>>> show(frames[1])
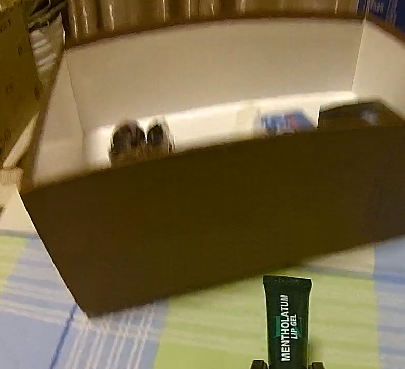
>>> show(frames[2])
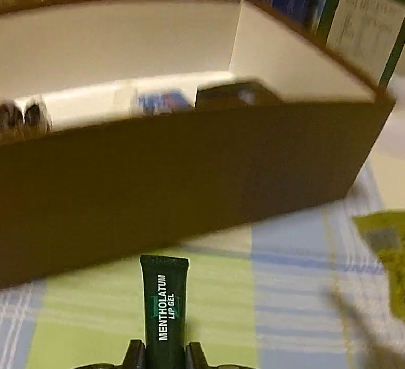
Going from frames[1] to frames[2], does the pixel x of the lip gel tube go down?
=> Yes
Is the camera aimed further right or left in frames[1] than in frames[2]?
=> Left
